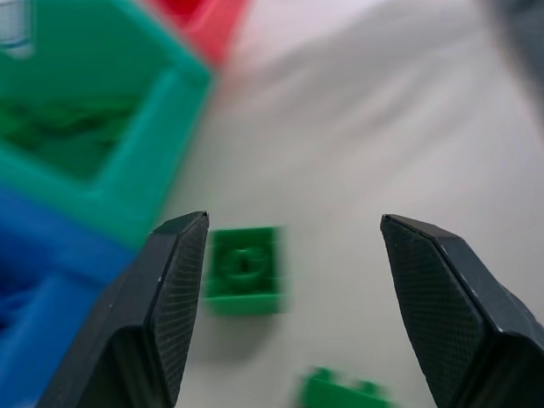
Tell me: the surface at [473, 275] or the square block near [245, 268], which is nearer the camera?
The closer one is the surface at [473, 275].
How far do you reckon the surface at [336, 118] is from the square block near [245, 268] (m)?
roughly 0.114 meters
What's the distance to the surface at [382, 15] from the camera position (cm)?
I'd estimate 27.9 centimeters.
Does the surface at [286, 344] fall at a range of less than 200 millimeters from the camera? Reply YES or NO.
YES
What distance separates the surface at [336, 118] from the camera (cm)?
It's about 21.3 centimeters away.
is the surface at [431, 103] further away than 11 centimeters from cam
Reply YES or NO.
YES
